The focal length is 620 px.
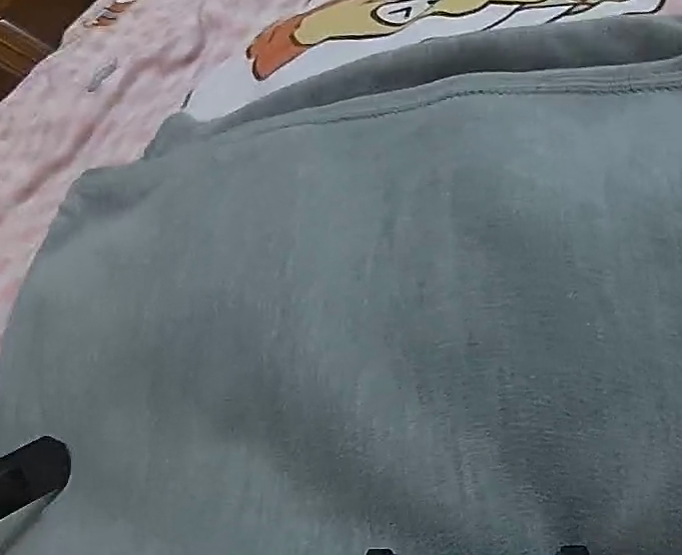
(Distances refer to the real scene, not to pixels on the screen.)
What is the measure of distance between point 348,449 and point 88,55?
804 millimetres

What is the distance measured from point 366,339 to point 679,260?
0.224 ft

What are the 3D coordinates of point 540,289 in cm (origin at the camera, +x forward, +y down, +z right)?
(11.6, 0.2, 3.8)

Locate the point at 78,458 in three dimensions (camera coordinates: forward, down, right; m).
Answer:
(0.187, 0.054, -0.090)

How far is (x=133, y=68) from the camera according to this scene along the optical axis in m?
0.564

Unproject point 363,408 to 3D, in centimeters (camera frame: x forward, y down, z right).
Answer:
(12.9, 2.8, 0.4)

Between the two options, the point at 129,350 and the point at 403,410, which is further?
the point at 129,350

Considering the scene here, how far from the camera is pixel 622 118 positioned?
0.127 meters

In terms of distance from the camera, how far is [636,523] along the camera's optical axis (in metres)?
0.089

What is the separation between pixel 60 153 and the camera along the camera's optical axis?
1.836ft

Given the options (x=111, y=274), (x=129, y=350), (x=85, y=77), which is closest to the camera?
(x=129, y=350)

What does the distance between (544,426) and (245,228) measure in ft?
0.349

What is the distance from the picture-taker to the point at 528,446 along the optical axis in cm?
10.7

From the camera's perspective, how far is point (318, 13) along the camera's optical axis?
1.130 feet

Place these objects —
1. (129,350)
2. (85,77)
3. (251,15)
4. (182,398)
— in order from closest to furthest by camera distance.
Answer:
(182,398) → (129,350) → (251,15) → (85,77)

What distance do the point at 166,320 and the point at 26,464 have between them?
7.2cm

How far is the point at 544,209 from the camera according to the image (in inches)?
4.78

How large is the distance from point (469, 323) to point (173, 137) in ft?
0.646

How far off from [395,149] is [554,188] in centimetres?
5.1

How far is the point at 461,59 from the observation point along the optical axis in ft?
0.571

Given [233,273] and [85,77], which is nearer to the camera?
[233,273]

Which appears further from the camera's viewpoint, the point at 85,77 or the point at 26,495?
the point at 85,77

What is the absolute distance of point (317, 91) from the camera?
0.668ft
